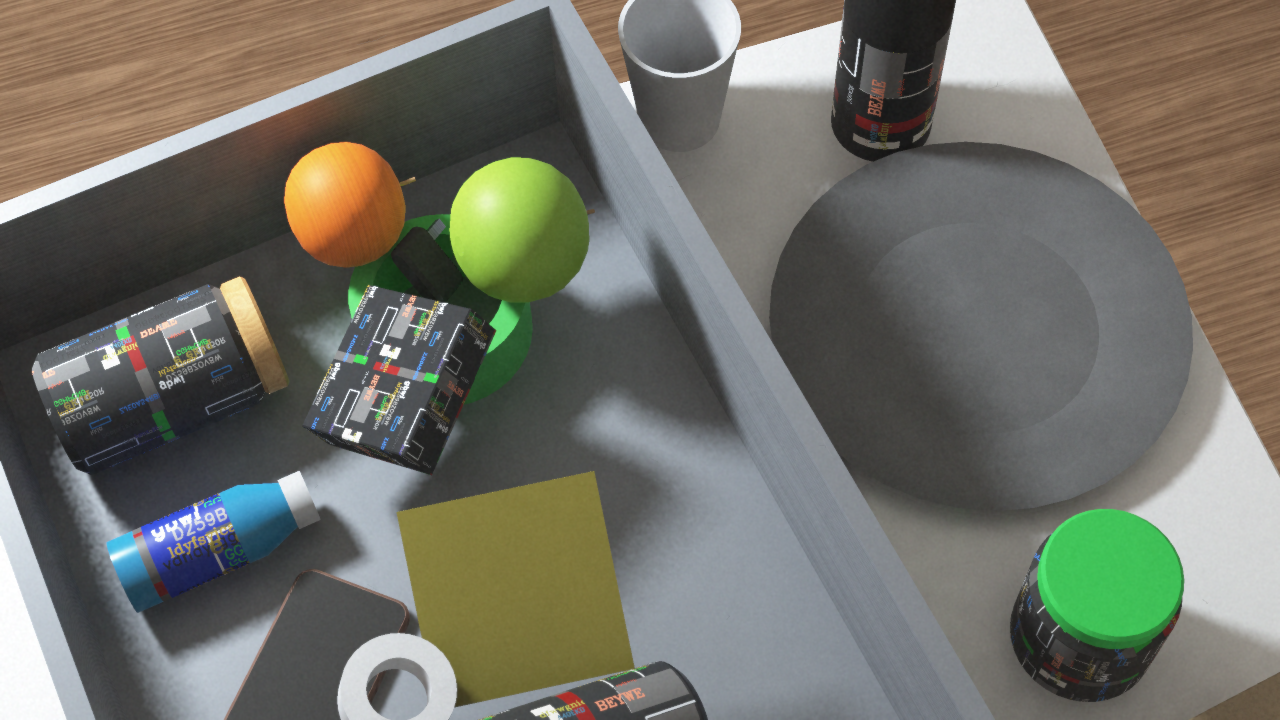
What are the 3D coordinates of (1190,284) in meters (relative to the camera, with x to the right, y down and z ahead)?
(0.548, -0.075, 1.970)

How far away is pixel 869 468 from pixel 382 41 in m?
1.158

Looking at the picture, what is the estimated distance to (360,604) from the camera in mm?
1093

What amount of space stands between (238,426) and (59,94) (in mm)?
1073

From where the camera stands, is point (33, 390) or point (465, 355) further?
point (33, 390)

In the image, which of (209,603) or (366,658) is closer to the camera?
(366,658)

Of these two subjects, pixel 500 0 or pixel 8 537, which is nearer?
pixel 8 537

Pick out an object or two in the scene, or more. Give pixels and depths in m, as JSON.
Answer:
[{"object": "box", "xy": [400, 378], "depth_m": 1.067}]

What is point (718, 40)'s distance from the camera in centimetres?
121.0

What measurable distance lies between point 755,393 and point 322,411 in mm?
237

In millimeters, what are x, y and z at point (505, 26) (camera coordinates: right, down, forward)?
(-78, -193, 1145)

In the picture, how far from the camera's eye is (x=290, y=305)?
1.192m

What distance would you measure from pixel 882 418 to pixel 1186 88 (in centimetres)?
108.2

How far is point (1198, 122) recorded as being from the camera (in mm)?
2060

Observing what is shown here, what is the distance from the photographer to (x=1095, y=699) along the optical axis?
3.481ft

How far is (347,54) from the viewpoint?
212.2cm

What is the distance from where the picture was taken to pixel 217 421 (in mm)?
1133

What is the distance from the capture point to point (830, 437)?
3.715 feet
